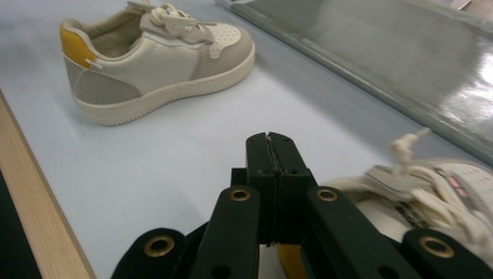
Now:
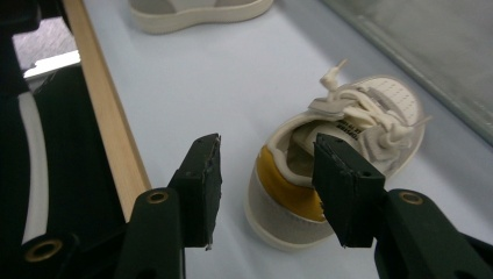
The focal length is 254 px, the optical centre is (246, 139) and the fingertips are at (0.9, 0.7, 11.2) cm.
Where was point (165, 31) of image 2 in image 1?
[128, 120]
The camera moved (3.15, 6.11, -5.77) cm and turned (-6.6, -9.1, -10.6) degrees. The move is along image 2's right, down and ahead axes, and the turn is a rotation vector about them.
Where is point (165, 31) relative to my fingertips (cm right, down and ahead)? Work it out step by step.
In image 1: (128, 120)
Lens distortion: small
With the camera's turn undone = (128, 120) rotated by (6.6, 9.1, 10.6) degrees = (180, 75)
Shift in y = 75 - 31 = 44 px
Pixels from centre = 75 - 139 = -64 px
Depth = (focal length * move down - pixels from centre * move ahead) / shift = (254 * 6.11 - (-64) * (-5.77)) / 44 = (1551.94 - 369.28) / 44 = 1182.66 / 44 = 26.9 cm
Right of the camera = (x - centre x) * depth / focal length = (165 - 246) * 26.9 / 254 = -8.6 cm
Down from the camera = (y - centre y) * depth / focal length = (31 - 139) * 26.9 / 254 = -11.4 cm
Offset = (right, down, depth) - fingertips = (-8.6, -11.4, 26.9) - (0.9, 0.7, 11.2) = (-9.5, -12.1, 15.7) cm
Would closing now pinch that exact spot? no
